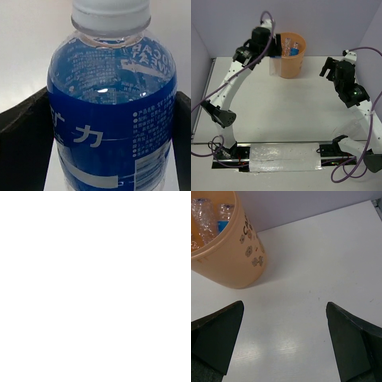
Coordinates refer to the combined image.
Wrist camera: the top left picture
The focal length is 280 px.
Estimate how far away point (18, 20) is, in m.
0.406
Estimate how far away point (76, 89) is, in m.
0.114
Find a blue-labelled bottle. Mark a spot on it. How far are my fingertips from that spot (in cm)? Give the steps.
Where the fingertips would meet: pixel (114, 93), depth ≈ 14.9 cm
Blue-labelled bottle: pixel (111, 124), depth ≈ 11.3 cm
Forward = object depth - fingertip depth = 11.3 - 14.9 = -3.6 cm
Right of the fingertips ≈ 0.0 cm
Down from the fingertips ≈ 0.8 cm
Distance = √(forward² + right² + down²) = √((-3.6)² + 0.0² + 0.8²) = 3.7 cm
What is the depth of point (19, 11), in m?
0.406
